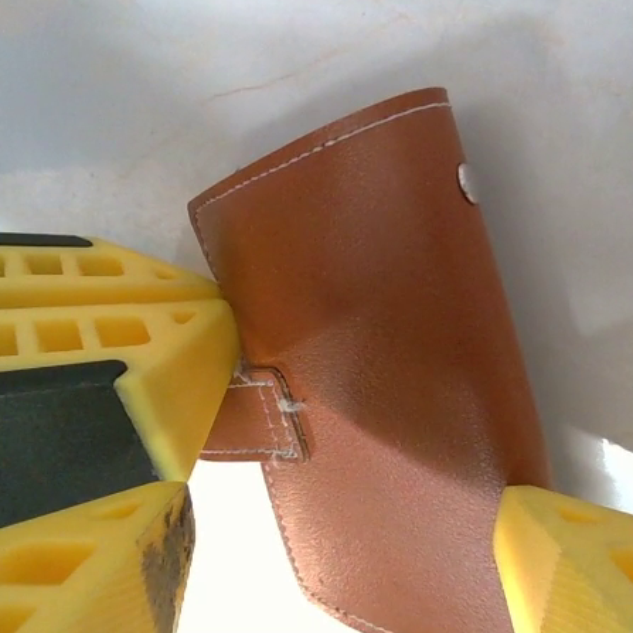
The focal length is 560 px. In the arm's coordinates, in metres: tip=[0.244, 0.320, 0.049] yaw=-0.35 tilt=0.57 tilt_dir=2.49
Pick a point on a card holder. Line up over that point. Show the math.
Card holder: at (371, 353)
Spot straight below the gripper: (389, 465)
Error right in the image: about -0.004 m
Error up in the image: about 0.023 m
Image right, in the arm's axes = (cos(yaw), sin(yaw)) = (cos(-0.35), sin(-0.35)) = (0.939, -0.343)
Image up, in the arm's axes = (-sin(yaw), cos(yaw)) = (0.343, 0.939)
Move = error right * image right + error up * image up = -0.004 * (0.939, -0.343) + 0.023 * (0.343, 0.939) = (0.004, 0.023) m
New position = tip + move = (0.244, 0.320) + (0.004, 0.023) = (0.248, 0.343) m
Distance to move = sqrt(0.004^2 + 0.023^2) = 0.023 m
Lined up before the move (within 0.02 m)? 0.023 >= 0.02, so no
